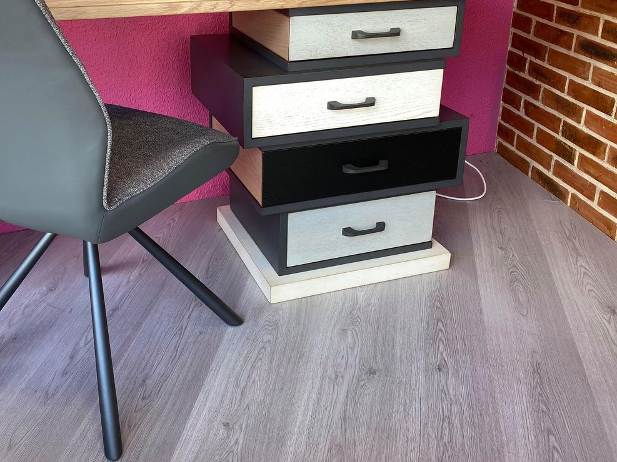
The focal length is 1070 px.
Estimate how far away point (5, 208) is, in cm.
201.3
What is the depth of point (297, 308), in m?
2.506
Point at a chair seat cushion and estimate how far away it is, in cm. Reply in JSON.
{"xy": [149, 149], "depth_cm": 216.2}
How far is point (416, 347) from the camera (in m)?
2.362
